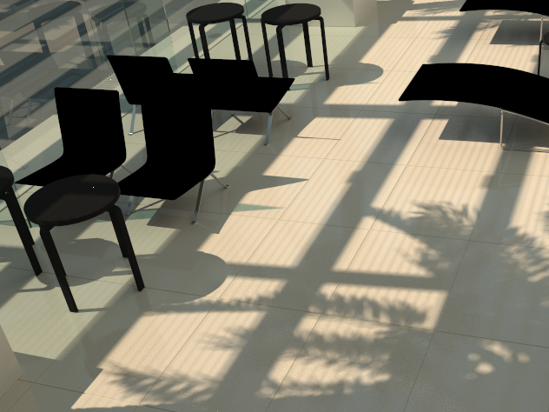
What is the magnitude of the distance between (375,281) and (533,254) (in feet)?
4.00

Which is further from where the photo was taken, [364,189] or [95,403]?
[364,189]

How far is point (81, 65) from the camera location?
8.26 metres

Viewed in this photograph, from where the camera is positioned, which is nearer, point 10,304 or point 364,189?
point 10,304

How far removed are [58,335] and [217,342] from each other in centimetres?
121

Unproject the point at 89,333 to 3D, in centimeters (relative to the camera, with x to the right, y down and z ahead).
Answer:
(-132, 92, 551)

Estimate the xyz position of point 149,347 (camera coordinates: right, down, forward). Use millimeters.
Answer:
(-865, 983, 5274)

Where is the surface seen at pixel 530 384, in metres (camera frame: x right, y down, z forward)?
(1.56, 1.08, 4.42)

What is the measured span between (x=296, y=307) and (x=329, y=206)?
4.65 ft

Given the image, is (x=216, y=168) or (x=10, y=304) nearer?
(x=10, y=304)

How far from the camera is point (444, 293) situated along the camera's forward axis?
532 centimetres

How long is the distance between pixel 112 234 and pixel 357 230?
2.13 metres

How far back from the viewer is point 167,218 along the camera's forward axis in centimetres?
680

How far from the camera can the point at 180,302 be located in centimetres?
568

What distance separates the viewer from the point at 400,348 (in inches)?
192

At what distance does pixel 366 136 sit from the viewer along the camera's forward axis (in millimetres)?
7710

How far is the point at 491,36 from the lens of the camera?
9703 mm

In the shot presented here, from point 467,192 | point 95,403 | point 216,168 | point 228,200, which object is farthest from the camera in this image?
point 216,168

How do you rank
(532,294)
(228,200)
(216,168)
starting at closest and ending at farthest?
1. (532,294)
2. (228,200)
3. (216,168)

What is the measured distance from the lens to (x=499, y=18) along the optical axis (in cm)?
1025

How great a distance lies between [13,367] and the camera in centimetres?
512

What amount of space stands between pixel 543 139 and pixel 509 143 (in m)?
0.33

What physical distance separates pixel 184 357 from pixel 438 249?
2.12 m
